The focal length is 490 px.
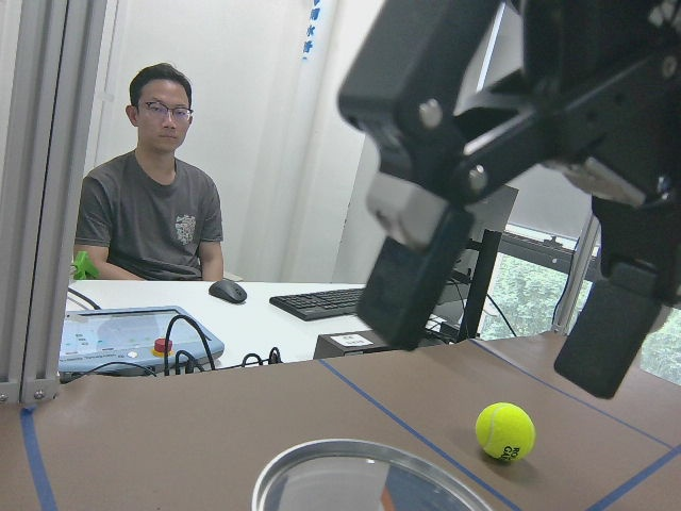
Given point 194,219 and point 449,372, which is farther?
point 194,219

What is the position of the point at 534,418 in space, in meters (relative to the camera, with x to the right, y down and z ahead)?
(0.291, 0.242, 0.739)

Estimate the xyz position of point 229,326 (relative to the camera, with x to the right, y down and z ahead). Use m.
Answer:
(-0.246, 0.152, 1.094)

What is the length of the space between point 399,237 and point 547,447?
0.64 metres

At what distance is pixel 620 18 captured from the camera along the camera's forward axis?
128 millimetres

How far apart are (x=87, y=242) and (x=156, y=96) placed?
0.47 metres

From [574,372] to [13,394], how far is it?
1.684ft

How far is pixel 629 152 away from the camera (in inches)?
5.69

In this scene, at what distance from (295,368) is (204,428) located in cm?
20.9

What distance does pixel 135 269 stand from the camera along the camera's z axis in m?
1.55

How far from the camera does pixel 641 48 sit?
132 mm

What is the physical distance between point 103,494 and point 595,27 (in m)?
0.46

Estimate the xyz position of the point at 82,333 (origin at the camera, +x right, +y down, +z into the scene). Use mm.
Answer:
(-442, 131, 846)

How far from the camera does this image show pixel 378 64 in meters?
0.12

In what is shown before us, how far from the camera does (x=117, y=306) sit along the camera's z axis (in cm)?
106.6

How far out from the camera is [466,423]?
0.68m

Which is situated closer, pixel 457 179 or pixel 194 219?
pixel 457 179

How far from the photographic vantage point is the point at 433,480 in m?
0.53

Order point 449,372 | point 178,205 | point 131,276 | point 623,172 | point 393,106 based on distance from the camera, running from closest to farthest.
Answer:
point 393,106, point 623,172, point 449,372, point 131,276, point 178,205

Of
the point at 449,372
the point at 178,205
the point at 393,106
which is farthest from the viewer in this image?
the point at 178,205

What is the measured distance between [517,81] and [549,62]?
16 millimetres

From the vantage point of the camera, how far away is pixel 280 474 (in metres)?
0.48
